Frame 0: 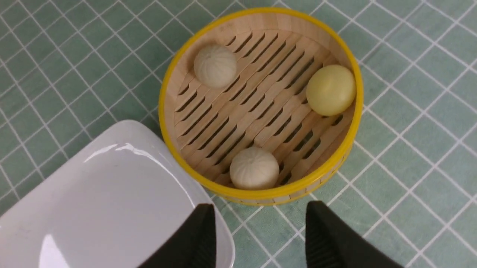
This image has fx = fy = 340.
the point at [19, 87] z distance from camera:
52 cm
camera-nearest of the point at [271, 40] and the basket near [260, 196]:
the basket near [260, 196]
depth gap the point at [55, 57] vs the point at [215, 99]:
11 cm
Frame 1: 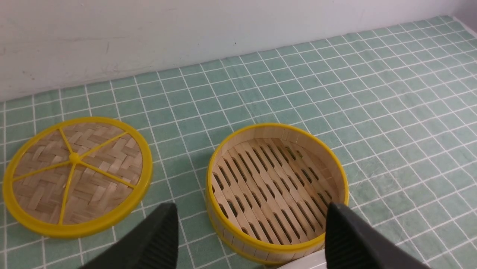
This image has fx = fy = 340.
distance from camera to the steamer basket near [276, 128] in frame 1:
59 cm
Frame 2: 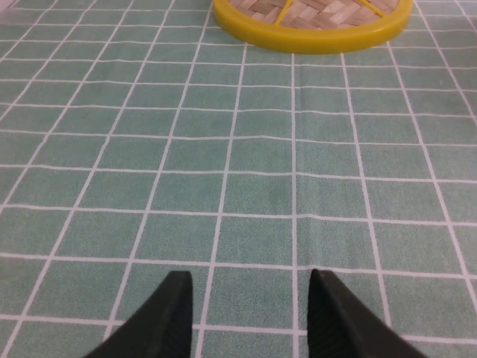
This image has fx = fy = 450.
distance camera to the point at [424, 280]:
25 cm
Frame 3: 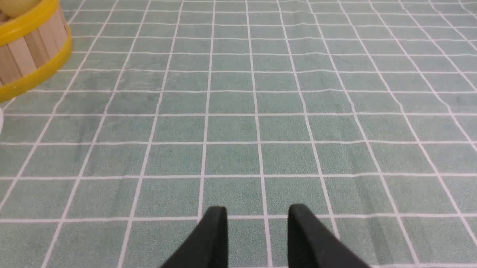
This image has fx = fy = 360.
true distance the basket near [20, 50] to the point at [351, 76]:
34 cm
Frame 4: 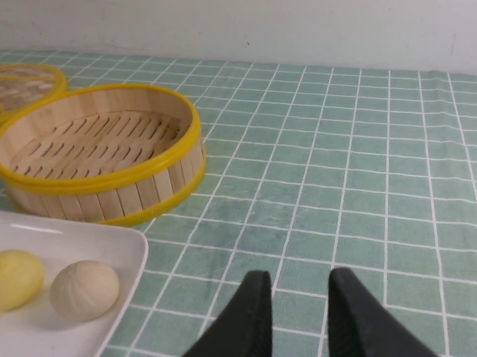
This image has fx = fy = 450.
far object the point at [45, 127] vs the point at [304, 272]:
the point at [45, 127]
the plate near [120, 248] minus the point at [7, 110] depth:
-24 cm
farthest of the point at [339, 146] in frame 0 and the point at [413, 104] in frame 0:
the point at [413, 104] in frame 0
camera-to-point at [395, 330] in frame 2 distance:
23 cm
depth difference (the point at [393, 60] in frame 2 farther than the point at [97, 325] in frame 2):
21 cm
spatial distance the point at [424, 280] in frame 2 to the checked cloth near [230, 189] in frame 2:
13 cm
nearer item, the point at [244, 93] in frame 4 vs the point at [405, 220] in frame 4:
the point at [405, 220] in frame 4
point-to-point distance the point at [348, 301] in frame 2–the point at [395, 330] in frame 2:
15 cm
